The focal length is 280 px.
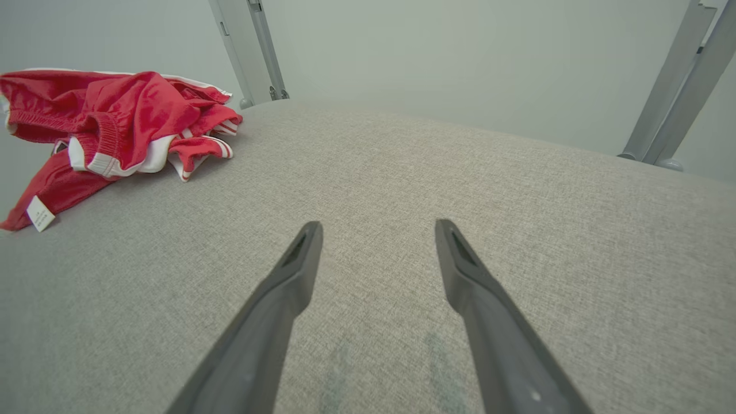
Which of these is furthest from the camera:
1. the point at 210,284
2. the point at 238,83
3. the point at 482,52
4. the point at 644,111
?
the point at 238,83

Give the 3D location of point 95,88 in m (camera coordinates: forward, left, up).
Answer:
(0.314, 0.316, 0.137)

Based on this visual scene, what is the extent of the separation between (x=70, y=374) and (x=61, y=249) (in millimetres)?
151

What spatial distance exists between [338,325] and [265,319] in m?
0.10

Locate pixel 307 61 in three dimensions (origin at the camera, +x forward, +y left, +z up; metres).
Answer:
(0.840, 0.181, 0.432)

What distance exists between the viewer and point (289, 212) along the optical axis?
0.24 metres

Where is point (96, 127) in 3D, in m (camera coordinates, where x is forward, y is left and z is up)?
(0.303, 0.303, 0.089)

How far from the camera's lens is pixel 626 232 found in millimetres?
186

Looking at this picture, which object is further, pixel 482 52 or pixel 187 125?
pixel 482 52

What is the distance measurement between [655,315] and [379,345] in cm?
14.5

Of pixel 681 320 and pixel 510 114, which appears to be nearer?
pixel 681 320

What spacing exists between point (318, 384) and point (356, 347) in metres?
0.03

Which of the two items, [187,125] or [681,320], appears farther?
[187,125]

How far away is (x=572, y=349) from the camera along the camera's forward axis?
13.5 cm

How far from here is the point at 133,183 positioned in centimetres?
32.8

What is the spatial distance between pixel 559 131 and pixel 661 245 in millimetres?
440

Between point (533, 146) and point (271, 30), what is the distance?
871mm

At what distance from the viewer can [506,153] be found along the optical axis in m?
0.29

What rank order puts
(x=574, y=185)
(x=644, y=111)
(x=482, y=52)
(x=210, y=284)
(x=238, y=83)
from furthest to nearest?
(x=238, y=83), (x=482, y=52), (x=644, y=111), (x=574, y=185), (x=210, y=284)

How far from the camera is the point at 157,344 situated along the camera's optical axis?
0.17 metres

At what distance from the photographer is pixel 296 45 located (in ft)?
2.71

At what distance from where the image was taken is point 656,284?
15.4 centimetres

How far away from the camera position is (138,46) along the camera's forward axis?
651 millimetres
